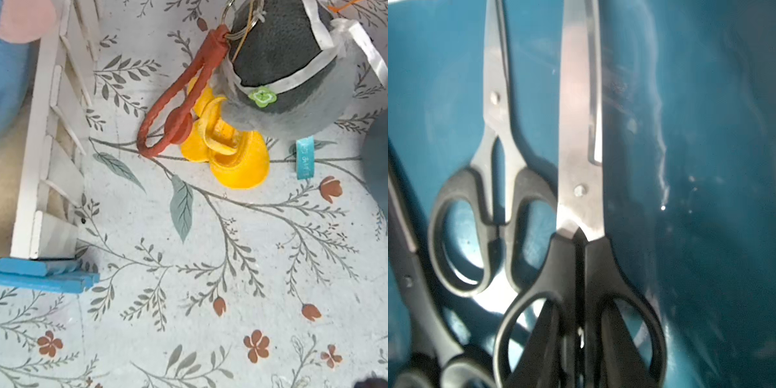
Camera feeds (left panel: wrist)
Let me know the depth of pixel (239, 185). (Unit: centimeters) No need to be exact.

29 cm

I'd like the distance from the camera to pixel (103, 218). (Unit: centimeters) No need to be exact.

28 cm

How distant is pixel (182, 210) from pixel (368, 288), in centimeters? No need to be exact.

12 cm

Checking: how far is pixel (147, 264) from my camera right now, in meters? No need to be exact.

0.28 m

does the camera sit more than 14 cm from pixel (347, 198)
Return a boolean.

true

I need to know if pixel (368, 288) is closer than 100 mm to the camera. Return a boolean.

false

